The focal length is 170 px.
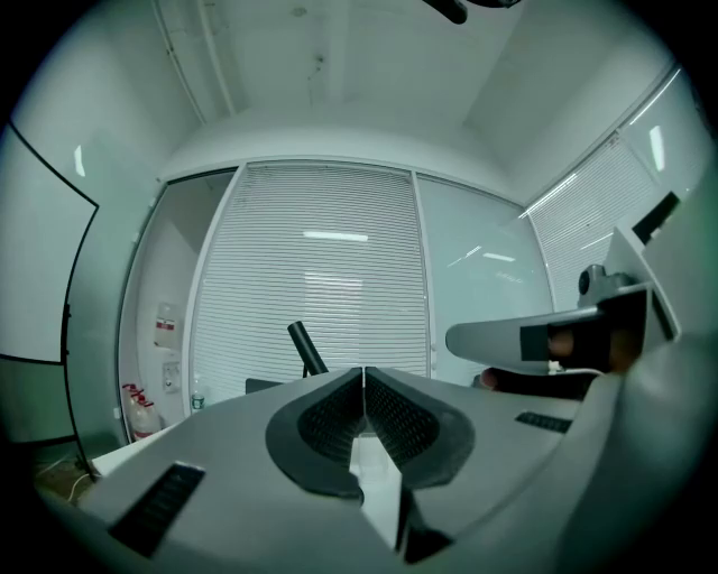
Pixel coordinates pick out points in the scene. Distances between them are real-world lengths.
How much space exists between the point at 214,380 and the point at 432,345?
1091 millimetres

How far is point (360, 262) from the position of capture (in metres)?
0.87

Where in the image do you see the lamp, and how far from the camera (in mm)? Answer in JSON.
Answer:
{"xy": [305, 351], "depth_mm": 399}

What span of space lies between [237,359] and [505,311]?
154.6 cm

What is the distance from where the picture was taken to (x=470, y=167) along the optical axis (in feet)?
4.01

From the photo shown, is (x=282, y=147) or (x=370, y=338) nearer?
(x=370, y=338)

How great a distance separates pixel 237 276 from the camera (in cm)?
76.2

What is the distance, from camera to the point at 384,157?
1084 millimetres

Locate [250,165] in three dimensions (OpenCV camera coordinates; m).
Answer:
(-0.799, -0.886, 0.953)

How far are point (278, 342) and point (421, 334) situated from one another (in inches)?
27.07

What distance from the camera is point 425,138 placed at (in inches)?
49.12

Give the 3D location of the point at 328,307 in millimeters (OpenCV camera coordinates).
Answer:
(-152, 102, 791)

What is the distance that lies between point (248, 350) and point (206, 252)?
59.6 cm

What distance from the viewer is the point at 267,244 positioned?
32.60 inches

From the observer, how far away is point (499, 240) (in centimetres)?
103.9

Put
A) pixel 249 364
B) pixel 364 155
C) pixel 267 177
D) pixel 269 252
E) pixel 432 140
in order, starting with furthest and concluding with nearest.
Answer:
pixel 432 140
pixel 364 155
pixel 267 177
pixel 269 252
pixel 249 364

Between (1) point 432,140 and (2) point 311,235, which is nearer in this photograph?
(2) point 311,235

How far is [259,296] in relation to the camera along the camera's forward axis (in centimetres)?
75.8
